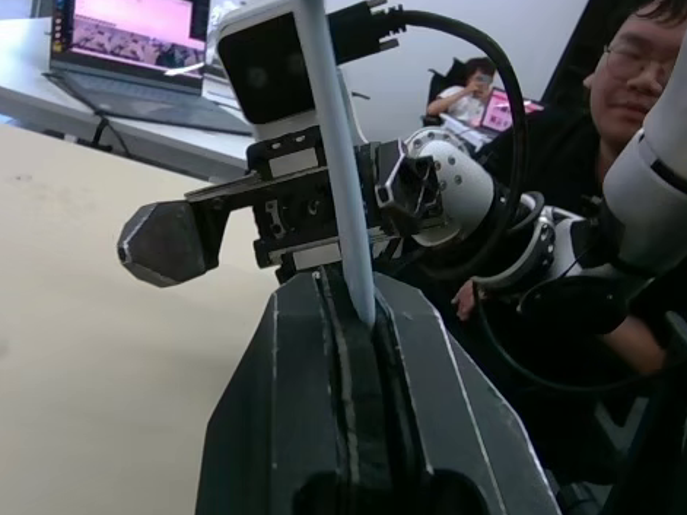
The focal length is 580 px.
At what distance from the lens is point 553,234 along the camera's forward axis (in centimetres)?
38.7

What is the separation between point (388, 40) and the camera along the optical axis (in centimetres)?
23.2

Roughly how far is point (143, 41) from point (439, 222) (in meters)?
0.984

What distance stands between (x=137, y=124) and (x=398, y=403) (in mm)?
953

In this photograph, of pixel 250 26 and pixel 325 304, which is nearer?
pixel 325 304

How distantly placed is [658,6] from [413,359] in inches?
39.92

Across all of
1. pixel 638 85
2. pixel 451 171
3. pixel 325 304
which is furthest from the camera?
pixel 638 85

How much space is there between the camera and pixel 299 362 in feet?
0.212

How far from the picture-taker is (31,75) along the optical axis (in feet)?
3.183

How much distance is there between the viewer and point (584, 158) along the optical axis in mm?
984

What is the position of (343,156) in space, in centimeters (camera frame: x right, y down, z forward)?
(0.0, -1.3, 7.2)

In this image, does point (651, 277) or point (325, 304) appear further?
point (651, 277)

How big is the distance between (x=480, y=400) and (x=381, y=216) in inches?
7.86

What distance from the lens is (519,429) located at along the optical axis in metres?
0.064

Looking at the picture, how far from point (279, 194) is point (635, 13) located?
0.897 metres

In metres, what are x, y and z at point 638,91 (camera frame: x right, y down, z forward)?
(0.451, -0.256, 0.906)

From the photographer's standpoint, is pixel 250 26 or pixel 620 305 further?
pixel 620 305

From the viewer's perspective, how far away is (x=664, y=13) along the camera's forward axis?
0.874 metres

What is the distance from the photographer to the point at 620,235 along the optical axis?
34.6cm

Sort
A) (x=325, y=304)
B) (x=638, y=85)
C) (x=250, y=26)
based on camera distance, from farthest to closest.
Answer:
(x=638, y=85) → (x=250, y=26) → (x=325, y=304)

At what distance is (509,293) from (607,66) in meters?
0.718

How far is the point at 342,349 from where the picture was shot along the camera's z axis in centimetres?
6.9

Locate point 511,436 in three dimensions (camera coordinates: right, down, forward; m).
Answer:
(0.018, 0.019, 0.063)
